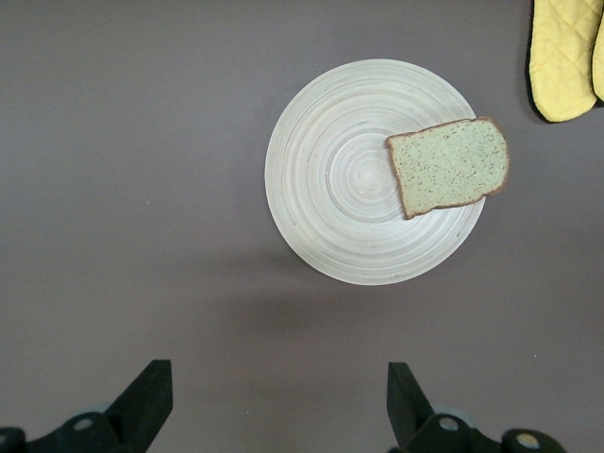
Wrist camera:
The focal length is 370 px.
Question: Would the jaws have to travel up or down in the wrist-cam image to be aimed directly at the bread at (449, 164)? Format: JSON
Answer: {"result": "up"}

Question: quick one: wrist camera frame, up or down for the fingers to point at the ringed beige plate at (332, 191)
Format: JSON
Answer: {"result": "up"}

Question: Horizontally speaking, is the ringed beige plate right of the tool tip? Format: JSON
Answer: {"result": true}

